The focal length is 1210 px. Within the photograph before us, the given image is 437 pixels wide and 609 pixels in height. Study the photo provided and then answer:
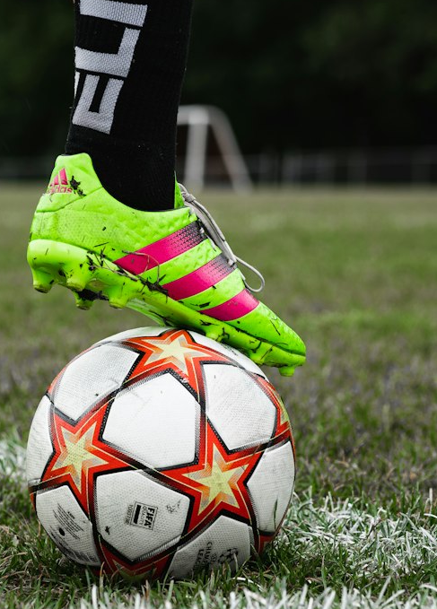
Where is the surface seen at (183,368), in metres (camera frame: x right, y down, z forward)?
(-0.06, 0.11, 2.13)

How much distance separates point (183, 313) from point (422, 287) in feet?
14.0

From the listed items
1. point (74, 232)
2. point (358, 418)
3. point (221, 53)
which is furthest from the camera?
point (221, 53)

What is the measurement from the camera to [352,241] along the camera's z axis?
9346mm

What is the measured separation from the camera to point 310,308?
538 centimetres

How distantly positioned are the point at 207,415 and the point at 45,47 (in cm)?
3808

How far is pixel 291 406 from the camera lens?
333 cm

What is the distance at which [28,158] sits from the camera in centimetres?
4308

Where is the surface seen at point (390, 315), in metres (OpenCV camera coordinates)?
(0.72, 0.04, 5.15)

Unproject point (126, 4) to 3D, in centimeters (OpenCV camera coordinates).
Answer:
(-15, -48, 192)

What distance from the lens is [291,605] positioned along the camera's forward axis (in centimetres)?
180

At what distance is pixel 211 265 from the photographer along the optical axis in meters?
2.12

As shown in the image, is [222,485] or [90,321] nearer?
[222,485]

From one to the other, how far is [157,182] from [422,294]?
13.3 ft

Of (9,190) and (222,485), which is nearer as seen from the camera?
(222,485)

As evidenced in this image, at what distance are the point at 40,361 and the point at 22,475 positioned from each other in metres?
1.40

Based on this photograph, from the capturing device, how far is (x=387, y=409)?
3.24 meters

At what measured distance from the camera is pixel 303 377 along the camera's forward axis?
376 cm

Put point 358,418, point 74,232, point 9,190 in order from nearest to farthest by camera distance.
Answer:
point 74,232
point 358,418
point 9,190

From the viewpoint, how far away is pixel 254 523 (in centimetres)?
207

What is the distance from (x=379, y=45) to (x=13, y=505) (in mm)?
32024

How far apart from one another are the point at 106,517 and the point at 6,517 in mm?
383

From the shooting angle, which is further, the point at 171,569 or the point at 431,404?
the point at 431,404
